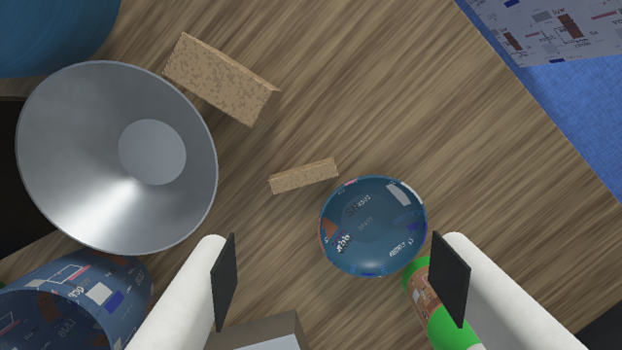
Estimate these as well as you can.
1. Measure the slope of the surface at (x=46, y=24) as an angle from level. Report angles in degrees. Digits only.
86
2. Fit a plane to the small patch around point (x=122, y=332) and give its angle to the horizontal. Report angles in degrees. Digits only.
89
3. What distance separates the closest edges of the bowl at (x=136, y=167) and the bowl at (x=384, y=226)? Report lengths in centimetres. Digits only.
8.7
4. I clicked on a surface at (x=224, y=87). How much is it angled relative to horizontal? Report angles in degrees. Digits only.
0
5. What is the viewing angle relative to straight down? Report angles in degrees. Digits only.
14
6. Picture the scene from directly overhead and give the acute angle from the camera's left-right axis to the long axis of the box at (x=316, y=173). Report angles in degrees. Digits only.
17
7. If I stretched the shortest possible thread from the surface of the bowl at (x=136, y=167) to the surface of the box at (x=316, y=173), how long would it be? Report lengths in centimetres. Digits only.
4.7
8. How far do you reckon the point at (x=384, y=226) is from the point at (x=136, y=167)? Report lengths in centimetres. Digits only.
22.8
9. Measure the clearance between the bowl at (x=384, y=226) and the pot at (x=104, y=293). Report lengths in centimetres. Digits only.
16.3
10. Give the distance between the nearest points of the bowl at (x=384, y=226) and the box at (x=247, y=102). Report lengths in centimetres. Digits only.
8.1
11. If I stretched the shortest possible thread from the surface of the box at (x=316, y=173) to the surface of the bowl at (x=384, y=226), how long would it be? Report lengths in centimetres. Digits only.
0.7
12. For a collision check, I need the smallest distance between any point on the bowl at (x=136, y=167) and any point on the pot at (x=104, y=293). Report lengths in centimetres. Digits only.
2.3
